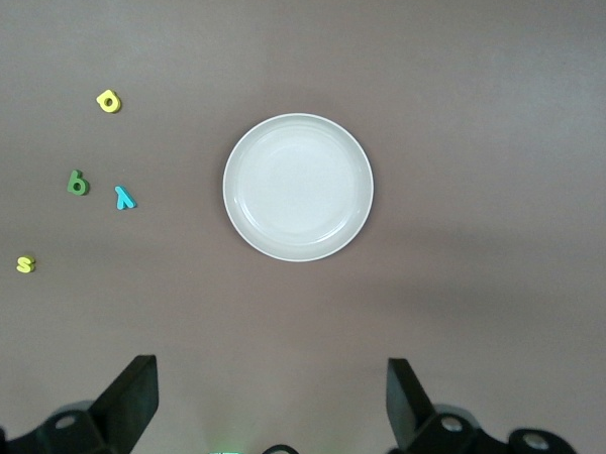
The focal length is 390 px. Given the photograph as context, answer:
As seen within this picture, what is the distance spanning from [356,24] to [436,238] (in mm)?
305

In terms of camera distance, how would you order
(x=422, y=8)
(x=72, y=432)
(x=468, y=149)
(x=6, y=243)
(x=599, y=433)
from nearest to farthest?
(x=72, y=432) → (x=422, y=8) → (x=468, y=149) → (x=6, y=243) → (x=599, y=433)

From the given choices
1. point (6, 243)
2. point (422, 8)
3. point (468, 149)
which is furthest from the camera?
point (6, 243)

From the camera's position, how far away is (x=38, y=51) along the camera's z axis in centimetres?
50.1

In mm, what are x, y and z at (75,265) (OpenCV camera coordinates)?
(-339, 58, 577)

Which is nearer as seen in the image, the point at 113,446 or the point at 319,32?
the point at 113,446

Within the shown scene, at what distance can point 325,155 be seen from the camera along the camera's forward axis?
0.523m

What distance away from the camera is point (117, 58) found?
50.1 centimetres

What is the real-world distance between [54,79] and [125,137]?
0.116 metres

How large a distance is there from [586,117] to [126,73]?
1.984ft

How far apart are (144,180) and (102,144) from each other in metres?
0.073

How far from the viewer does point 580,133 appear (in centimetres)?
51.3

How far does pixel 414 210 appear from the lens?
544 mm

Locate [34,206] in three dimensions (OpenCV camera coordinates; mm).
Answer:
(-385, -30, 554)

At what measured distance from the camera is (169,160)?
53.4 centimetres

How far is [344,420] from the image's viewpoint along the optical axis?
0.636m

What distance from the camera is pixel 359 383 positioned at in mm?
618

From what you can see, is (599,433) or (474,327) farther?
(599,433)

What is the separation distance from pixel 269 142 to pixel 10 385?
1.912 feet

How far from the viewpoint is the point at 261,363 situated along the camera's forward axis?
24.13 inches

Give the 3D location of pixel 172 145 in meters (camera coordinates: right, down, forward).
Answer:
(-0.178, -0.110, 0.528)

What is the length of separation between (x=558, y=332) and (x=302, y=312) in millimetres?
387

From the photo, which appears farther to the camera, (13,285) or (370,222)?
(13,285)
